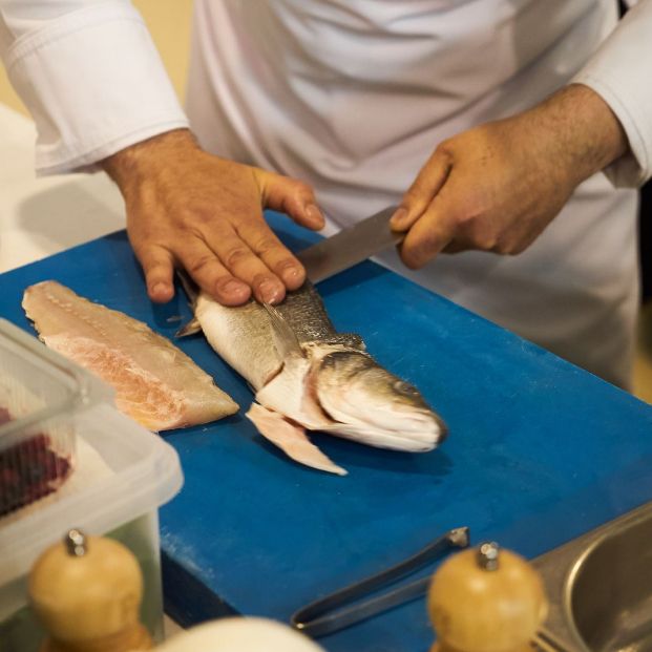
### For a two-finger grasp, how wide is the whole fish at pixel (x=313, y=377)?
Roughly 84 millimetres.

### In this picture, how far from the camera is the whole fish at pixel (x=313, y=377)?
Roughly 1151 millimetres.

